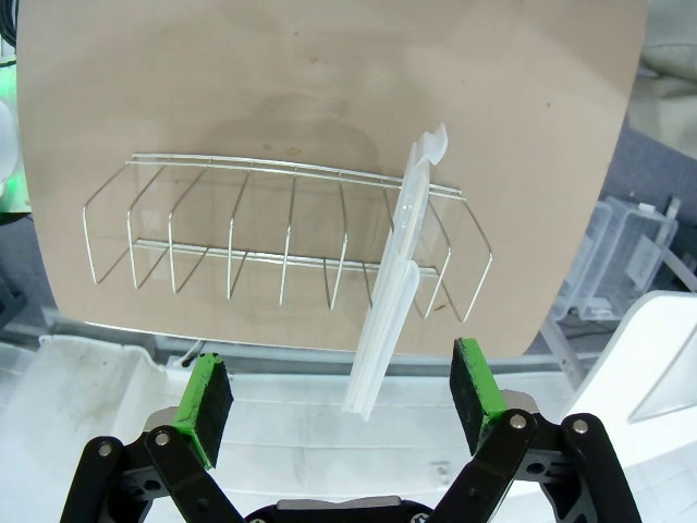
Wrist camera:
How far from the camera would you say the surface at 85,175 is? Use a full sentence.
The z-distance from the camera to the surface at 85,175 is 0.310 m.
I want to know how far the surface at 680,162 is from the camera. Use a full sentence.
The surface at 680,162 has a depth from the camera of 1.258 m.
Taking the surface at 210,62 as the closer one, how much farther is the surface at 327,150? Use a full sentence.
The depth offset of the surface at 327,150 relative to the surface at 210,62 is 0.049 m.
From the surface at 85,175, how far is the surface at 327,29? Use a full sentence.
Between the surface at 85,175 and the surface at 327,29, the distance is 0.256 m.
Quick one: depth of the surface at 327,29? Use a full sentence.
The estimated depth of the surface at 327,29 from the camera is 0.268 m.
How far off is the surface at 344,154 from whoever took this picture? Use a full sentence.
The surface at 344,154 sits 0.325 m from the camera.
